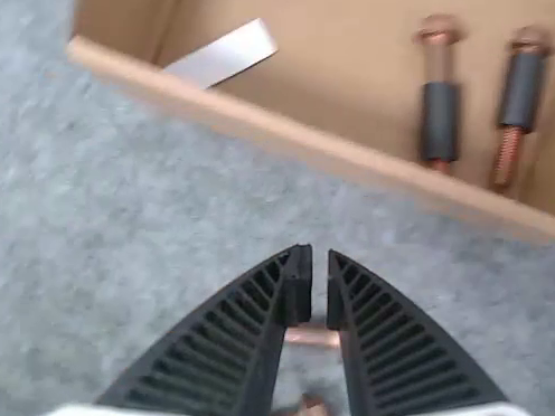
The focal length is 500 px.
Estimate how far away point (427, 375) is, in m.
0.093
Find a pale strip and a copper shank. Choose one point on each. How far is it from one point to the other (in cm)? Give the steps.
Pale strip: at (220, 57), depth ≈ 23.3 cm
Copper shank: at (311, 336), depth ≈ 21.7 cm
Difference in the image plane ≈ 13.1 cm
Depth difference = 23.3 − 21.7 = 1.6 cm
Straight-line distance = √(difference in the image plane² + depth difference²) = √(13.1² + 1.6²) = 13.2 cm
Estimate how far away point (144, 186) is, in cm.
22.9
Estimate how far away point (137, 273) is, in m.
0.225
